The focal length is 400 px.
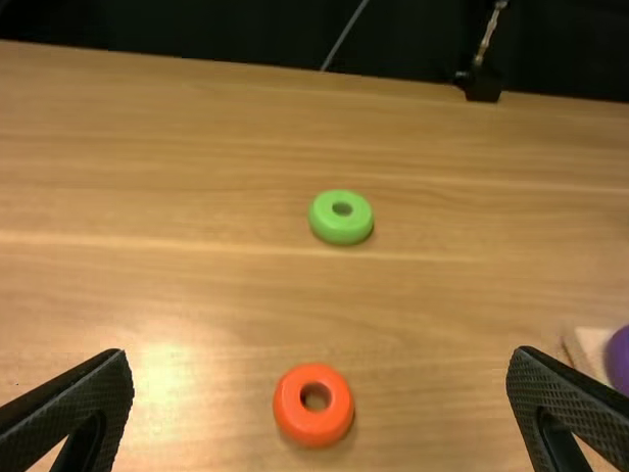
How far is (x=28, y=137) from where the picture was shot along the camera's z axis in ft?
1.234

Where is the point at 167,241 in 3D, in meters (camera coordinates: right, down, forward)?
(-0.111, 0.004, 0.302)

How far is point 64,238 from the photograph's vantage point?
0.292 meters

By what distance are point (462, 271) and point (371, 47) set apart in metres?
0.415

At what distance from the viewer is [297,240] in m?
0.319

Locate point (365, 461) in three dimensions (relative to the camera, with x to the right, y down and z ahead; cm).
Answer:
(2.6, 11.8, 20.7)

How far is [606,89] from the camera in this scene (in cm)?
70.5

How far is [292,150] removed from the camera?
1.347 feet

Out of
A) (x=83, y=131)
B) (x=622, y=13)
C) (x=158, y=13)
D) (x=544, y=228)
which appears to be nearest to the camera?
(x=544, y=228)

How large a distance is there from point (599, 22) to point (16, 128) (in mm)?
828

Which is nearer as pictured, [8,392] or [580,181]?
[8,392]

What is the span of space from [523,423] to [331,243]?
0.246 metres

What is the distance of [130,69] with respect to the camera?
19.74 inches

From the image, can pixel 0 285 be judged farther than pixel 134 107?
No

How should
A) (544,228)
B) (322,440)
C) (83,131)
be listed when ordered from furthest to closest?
(83,131)
(544,228)
(322,440)

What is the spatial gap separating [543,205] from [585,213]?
43mm

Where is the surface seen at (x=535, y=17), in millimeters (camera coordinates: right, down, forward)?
(357, -352, 637)

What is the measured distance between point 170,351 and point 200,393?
34 mm

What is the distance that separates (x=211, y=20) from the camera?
0.558 meters

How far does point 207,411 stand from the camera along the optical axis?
21.7 cm

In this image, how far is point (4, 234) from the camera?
289 millimetres

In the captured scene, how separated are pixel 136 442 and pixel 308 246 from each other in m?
0.173

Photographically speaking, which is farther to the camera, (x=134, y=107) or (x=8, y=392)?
(x=134, y=107)
